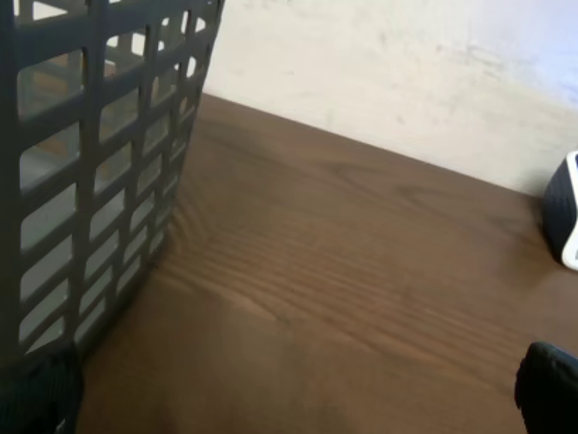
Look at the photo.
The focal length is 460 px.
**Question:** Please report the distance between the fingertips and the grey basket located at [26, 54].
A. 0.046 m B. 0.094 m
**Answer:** B

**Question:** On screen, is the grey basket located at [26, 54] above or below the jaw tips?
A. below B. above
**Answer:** B

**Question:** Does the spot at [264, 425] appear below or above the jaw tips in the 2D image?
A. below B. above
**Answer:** A

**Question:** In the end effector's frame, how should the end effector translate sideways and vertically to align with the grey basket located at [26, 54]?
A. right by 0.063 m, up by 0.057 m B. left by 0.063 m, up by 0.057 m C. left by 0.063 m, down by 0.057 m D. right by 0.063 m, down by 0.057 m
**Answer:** B

